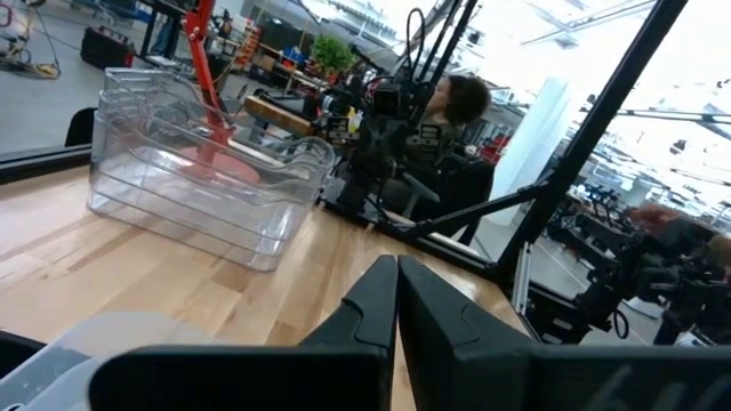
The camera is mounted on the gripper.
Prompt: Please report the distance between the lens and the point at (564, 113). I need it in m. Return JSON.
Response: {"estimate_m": 4.426}

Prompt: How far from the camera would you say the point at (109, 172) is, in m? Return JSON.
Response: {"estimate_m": 0.403}

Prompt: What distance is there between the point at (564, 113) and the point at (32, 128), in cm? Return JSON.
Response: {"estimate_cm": 509.9}

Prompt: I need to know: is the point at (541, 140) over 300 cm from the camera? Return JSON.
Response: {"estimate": true}

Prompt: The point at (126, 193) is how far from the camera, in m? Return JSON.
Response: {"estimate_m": 0.415}

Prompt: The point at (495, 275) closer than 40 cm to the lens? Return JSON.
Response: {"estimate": false}

